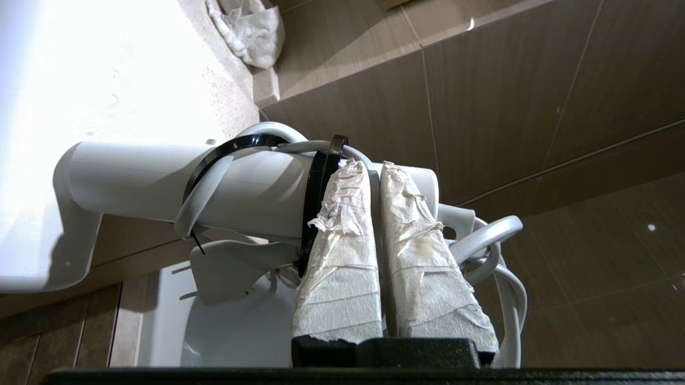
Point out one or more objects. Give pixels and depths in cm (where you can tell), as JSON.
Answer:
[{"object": "hair dryer", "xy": [160, 177]}, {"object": "white basin", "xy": [225, 331]}, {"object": "crumpled cloth", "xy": [252, 26], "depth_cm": 58.3}]

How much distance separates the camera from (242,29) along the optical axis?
0.58m
